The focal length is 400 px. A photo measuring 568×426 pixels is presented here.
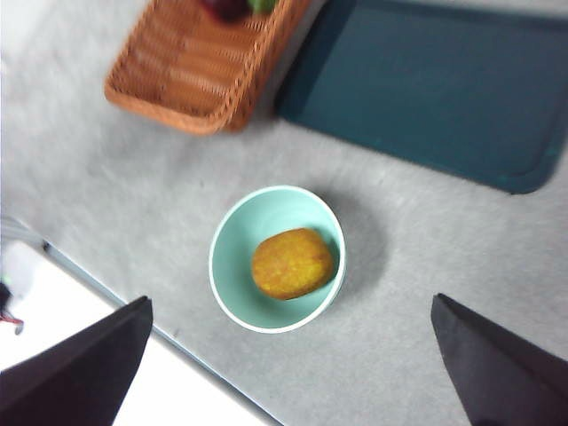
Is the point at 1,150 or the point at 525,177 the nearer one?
the point at 525,177

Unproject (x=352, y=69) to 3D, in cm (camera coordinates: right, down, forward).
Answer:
(6.2, -14.4, 40.6)

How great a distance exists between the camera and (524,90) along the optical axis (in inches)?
13.15

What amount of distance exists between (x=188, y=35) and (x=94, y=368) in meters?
0.49

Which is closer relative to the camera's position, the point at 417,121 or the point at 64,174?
the point at 417,121

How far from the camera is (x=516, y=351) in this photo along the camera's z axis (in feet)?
0.28

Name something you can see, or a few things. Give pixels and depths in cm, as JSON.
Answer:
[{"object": "bowl", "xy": [232, 248], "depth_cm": 35.5}, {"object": "dark flat plate", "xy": [426, 90], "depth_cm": 36.8}, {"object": "golden oval fruit", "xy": [293, 264], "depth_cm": 32.5}]

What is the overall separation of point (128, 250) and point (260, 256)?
0.637 feet

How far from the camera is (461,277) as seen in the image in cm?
31.5

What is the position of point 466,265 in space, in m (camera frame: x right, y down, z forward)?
(0.138, 0.042, 0.316)

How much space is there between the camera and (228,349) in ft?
1.22

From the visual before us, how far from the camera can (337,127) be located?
0.39 m

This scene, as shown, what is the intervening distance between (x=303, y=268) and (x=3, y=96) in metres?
0.62

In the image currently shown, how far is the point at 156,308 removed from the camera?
41.6 cm

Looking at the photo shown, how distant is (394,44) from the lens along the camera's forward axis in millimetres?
395

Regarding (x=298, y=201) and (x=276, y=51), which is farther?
(x=276, y=51)

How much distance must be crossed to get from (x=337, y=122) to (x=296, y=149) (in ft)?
0.16

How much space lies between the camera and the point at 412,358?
31.2 cm
